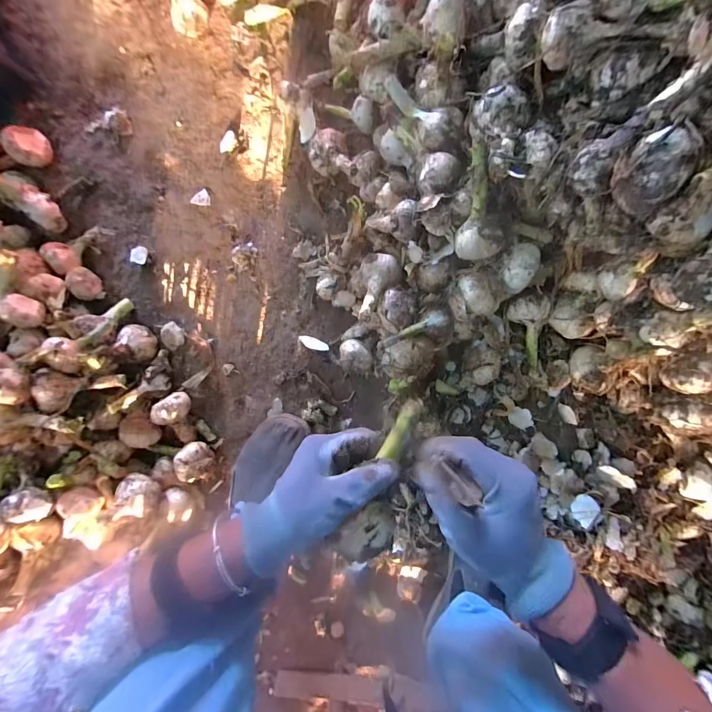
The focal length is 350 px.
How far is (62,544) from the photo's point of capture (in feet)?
1.478

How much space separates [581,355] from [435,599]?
397mm

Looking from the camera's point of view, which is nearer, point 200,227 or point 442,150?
point 442,150

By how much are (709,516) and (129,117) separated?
0.958 m

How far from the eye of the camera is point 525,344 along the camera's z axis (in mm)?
455

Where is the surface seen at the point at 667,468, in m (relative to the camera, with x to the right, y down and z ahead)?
(0.385, 0.140, 0.433)

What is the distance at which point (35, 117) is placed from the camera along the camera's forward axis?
527 millimetres

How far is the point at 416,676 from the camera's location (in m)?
0.497

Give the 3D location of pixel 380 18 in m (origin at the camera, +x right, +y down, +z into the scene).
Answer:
(0.027, -0.374, 0.388)

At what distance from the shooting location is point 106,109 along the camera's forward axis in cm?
52.7

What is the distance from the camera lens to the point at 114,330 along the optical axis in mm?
496

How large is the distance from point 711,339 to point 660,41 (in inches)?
10.18

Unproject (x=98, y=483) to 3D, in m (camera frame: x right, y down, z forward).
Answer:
(-0.340, 0.168, 0.462)

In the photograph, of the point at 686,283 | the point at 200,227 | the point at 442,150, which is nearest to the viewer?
the point at 686,283

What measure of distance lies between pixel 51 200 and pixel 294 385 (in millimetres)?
438

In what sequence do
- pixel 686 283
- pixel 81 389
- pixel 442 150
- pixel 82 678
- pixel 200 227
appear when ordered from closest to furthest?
pixel 82 678 → pixel 686 283 → pixel 442 150 → pixel 81 389 → pixel 200 227

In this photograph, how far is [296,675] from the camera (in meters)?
0.527

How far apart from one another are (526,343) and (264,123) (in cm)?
47.6

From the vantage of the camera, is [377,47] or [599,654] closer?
[599,654]

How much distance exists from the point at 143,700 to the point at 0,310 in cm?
46.5

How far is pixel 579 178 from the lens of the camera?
0.308 m

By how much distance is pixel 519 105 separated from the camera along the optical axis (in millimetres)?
343
